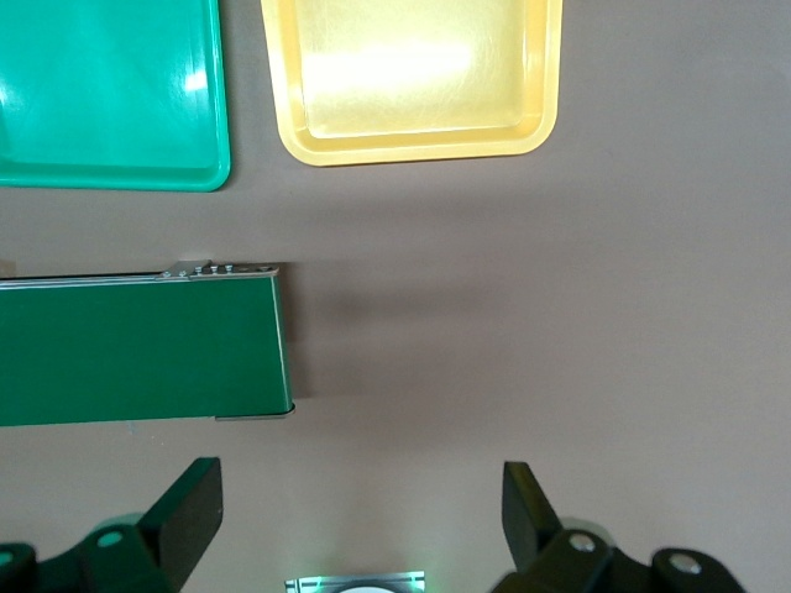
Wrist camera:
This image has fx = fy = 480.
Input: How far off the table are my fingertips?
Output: About 371 mm
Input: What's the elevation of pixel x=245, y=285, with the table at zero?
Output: About 67 mm
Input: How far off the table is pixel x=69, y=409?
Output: About 71 mm
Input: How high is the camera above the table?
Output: About 506 mm
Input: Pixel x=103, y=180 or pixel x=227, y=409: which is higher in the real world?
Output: Pixel x=227, y=409
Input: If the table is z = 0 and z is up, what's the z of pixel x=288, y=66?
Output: About 15 mm
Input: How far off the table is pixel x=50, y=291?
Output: About 70 mm
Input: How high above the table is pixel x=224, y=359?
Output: About 68 mm
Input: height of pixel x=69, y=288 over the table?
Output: About 70 mm
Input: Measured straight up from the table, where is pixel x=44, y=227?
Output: About 0 mm
